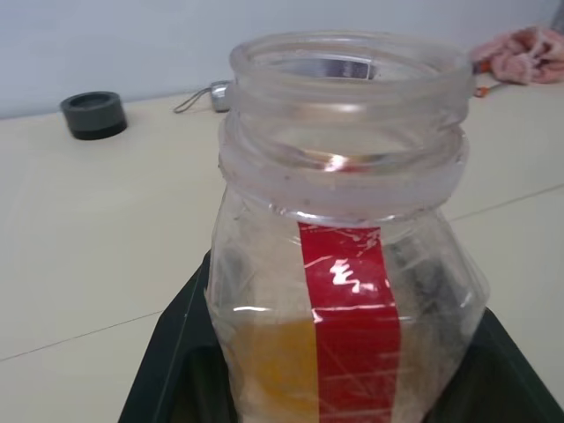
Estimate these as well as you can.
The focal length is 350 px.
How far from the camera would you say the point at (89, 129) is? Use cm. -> 38 cm.
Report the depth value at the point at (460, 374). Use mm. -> 67 mm.
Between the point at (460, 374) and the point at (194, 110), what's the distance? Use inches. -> 17 in.
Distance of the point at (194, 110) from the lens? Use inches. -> 18 in.
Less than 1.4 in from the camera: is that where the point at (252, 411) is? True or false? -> False.
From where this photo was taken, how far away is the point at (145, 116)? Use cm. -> 44 cm.
